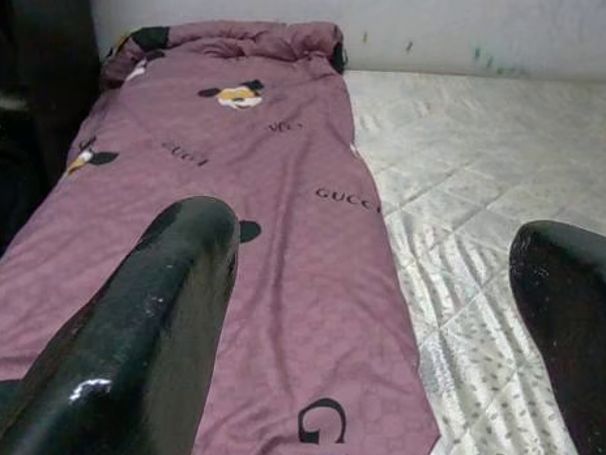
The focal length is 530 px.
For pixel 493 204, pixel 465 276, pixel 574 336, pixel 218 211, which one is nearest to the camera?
pixel 574 336

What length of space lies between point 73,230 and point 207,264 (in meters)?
0.690

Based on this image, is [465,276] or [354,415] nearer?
[354,415]

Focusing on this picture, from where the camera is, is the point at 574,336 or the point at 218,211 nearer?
the point at 574,336

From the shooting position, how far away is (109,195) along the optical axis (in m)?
0.782

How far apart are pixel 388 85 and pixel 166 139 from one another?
60.4 cm

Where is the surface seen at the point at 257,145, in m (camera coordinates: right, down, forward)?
(-0.077, -0.141, 0.916)

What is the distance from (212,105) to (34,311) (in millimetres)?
564

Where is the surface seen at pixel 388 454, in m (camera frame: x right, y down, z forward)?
(0.071, 0.186, 0.441)

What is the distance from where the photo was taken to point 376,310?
1.900ft

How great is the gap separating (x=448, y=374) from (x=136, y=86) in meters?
0.870

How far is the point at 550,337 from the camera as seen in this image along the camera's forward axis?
0.087 meters

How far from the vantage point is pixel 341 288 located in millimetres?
609

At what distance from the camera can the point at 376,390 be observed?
487 millimetres

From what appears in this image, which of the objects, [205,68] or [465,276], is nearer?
[465,276]

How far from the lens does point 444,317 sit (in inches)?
24.52

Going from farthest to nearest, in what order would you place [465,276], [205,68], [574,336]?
[205,68], [465,276], [574,336]

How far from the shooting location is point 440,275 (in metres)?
0.684

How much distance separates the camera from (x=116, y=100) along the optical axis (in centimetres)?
108.7

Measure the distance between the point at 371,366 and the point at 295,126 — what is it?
1.903 ft

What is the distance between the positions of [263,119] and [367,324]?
557 mm

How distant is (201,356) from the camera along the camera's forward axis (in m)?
0.085

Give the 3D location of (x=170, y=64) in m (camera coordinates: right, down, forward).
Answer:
(-0.295, -0.364, 1.193)
